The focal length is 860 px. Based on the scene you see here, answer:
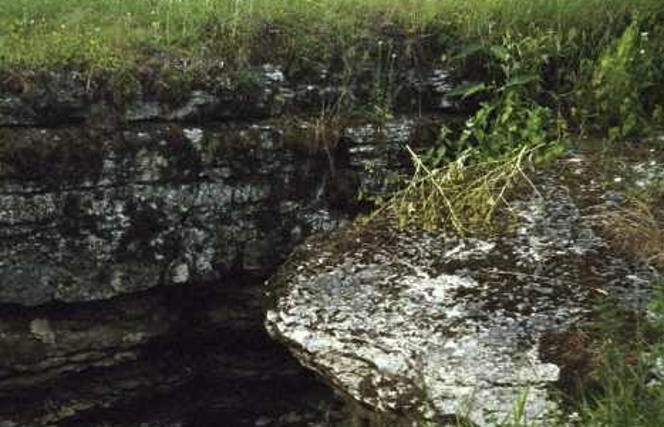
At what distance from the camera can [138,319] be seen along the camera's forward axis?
5219 mm

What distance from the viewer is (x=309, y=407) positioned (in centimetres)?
551

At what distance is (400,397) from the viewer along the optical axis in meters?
4.30

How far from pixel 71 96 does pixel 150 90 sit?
483mm

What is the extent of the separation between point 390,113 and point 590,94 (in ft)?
4.27

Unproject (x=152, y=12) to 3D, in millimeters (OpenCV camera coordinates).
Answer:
(-1292, -1441, 6200)

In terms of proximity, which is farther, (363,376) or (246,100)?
(246,100)

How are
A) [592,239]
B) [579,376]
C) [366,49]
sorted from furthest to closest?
[366,49], [592,239], [579,376]

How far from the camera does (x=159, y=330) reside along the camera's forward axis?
17.3ft

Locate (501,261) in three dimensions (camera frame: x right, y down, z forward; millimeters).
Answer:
(904, 269, 4892)

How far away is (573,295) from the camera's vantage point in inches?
181

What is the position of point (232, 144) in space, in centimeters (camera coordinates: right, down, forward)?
(-62, -42, 531)

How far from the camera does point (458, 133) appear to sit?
5976 millimetres

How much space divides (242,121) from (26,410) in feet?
7.43

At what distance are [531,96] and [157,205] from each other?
103 inches

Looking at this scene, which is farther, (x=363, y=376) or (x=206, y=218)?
(x=206, y=218)

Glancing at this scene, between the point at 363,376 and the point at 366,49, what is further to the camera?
the point at 366,49

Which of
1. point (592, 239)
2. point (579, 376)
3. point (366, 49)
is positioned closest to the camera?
point (579, 376)

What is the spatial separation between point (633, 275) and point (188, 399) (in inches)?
109

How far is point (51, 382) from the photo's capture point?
503 centimetres

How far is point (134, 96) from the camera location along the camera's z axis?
207 inches

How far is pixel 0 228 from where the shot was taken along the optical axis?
472cm

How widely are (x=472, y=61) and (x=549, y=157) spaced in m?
0.91
